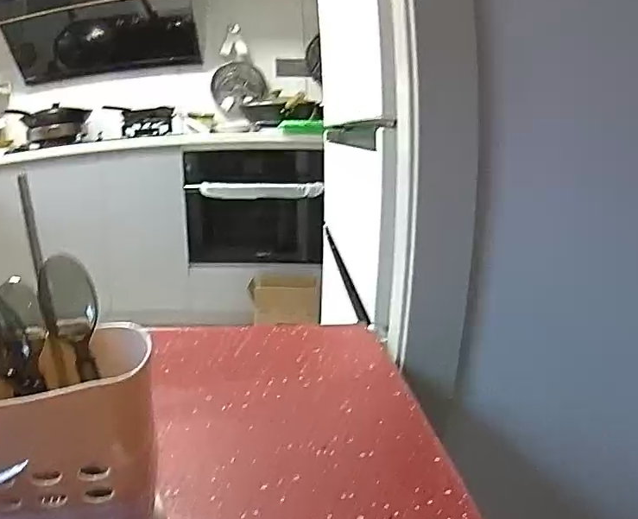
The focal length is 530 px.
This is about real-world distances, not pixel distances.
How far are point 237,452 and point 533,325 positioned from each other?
38.5cm

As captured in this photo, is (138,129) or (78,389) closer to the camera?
(78,389)

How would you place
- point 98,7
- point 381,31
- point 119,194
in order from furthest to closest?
point 98,7 → point 119,194 → point 381,31

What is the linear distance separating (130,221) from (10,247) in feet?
1.836

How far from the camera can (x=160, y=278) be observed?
2.087 metres

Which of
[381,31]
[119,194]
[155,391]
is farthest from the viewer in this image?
[119,194]

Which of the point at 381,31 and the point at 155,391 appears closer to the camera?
the point at 155,391

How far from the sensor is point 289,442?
0.410 m

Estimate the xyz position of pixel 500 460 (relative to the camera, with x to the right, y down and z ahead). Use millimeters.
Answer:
(248, 242, 636)

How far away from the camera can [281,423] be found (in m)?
0.440

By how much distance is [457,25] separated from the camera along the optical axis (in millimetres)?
503

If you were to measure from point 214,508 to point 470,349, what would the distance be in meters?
0.372

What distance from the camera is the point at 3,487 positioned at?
209 millimetres

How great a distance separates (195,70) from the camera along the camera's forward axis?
2.406 meters

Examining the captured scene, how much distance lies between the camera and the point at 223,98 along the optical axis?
242.4 centimetres

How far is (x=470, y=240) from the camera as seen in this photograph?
1.838ft

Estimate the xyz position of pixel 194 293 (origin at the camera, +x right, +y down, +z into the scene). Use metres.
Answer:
(-0.500, 0.133, 2.110)

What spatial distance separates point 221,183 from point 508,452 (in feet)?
5.248

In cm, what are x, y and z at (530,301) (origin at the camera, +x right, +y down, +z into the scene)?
(24.7, 3.4, 58.5)

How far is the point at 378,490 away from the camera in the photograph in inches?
14.05

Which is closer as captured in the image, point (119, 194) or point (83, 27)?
point (119, 194)

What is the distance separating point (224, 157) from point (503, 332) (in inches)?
62.58

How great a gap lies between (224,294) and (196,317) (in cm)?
15.4
